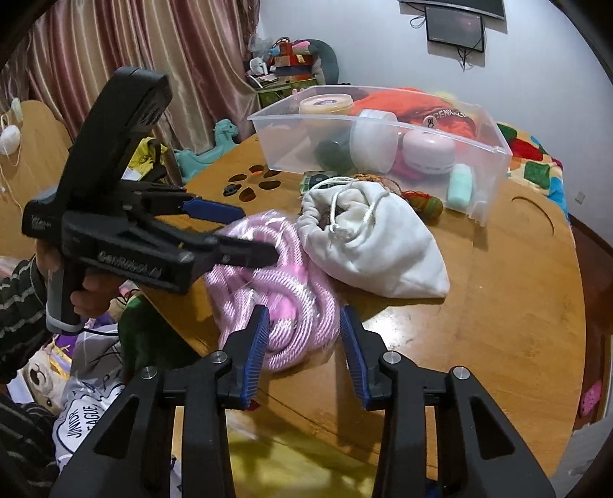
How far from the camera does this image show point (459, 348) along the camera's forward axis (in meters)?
0.116

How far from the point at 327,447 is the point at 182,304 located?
0.150 metres

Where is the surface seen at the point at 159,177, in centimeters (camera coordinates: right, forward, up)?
(-83.3, 115.8, 45.1)

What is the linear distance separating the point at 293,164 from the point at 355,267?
0.569 feet

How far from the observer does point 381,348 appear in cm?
8.4

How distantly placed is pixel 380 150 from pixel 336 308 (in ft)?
0.455

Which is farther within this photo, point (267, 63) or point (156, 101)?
point (267, 63)

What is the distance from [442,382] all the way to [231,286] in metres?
0.126

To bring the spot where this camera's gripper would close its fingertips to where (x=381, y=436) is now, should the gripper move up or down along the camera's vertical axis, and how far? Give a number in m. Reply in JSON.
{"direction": "down", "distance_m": 0.061}

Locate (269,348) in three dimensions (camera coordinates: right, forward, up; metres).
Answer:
(-0.017, 0.119, -0.050)

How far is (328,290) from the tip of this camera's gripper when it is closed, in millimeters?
23

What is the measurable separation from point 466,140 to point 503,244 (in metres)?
0.100

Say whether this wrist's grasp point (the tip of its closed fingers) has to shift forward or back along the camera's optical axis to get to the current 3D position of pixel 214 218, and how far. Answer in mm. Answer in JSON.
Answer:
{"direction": "forward", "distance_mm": 74}

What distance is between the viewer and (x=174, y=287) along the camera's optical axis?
9.9 centimetres

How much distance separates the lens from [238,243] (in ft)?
0.448

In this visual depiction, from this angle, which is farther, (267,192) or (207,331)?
(267,192)

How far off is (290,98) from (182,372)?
317 millimetres

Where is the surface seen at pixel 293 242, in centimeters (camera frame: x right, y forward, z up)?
(-0.5, 15.7, 0.8)

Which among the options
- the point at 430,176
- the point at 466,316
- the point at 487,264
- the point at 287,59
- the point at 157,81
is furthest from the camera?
the point at 287,59

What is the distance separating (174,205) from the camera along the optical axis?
0.591 ft

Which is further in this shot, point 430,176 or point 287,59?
point 287,59

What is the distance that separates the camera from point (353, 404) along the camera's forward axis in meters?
0.110

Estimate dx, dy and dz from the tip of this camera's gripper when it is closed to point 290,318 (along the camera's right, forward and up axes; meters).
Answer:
(-0.007, -0.003, 0.002)

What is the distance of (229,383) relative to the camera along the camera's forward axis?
6.8cm

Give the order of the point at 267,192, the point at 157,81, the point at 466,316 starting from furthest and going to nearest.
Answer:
1. the point at 267,192
2. the point at 466,316
3. the point at 157,81

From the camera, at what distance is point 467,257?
0.155 metres

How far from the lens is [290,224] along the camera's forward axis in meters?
0.170
